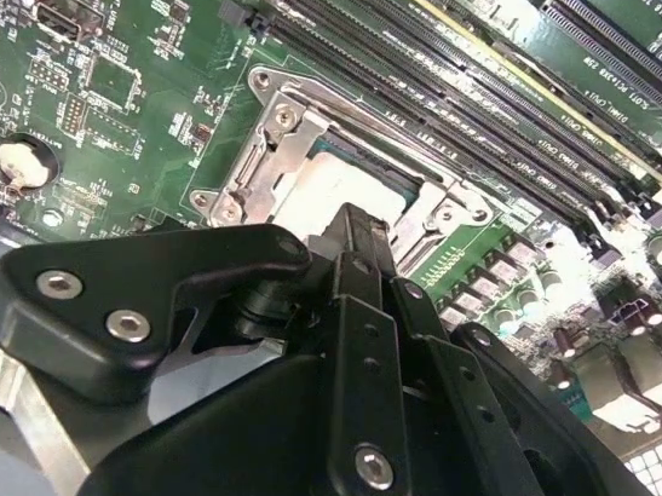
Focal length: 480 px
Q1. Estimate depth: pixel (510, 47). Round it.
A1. I'd say 15 centimetres.

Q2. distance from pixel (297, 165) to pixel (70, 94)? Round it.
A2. It comes to 9 centimetres.

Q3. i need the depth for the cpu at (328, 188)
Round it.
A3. It's roughly 18 centimetres from the lens.

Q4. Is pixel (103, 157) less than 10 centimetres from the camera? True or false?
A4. False.

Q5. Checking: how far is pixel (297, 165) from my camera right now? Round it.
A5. 17 centimetres from the camera.

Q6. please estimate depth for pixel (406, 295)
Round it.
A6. Estimated at 12 centimetres.

